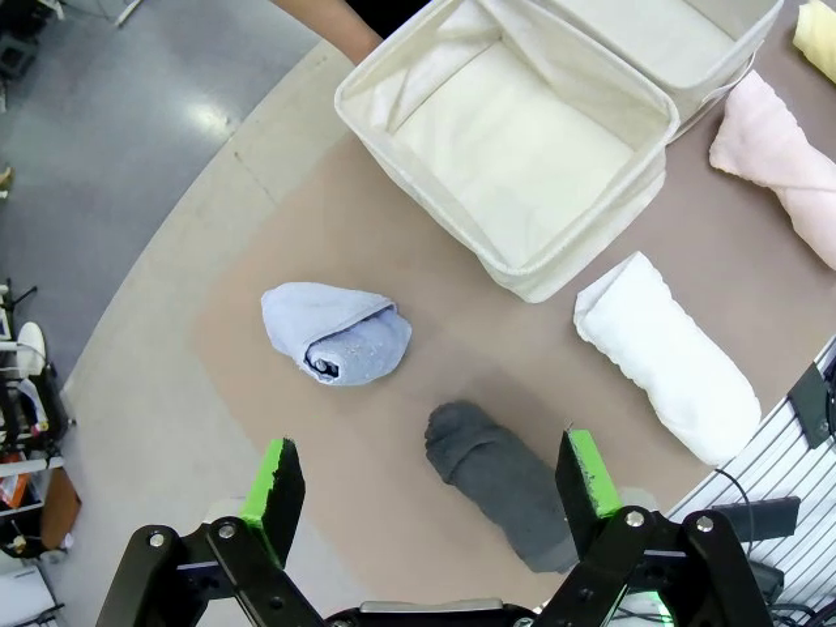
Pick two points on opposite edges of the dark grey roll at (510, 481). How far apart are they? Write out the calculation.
Real span: about 7.5 cm
Endpoints: (482, 510), (536, 456)
Span in the image = sqrt((536 - 482)^2 + (510 - 456)^2) = 76 px
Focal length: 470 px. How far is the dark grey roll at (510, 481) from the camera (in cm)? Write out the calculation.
Depth = focal length * real span / span in the image = 470 * 7.5 / 76 = 46.4 cm
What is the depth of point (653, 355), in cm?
38.6
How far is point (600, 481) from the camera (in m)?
0.11
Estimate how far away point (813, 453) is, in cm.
49.0
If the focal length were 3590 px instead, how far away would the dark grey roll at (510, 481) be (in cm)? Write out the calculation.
Depth = focal length * real span / span in the image = 3590 * 7.5 / 76 = 354.3 cm
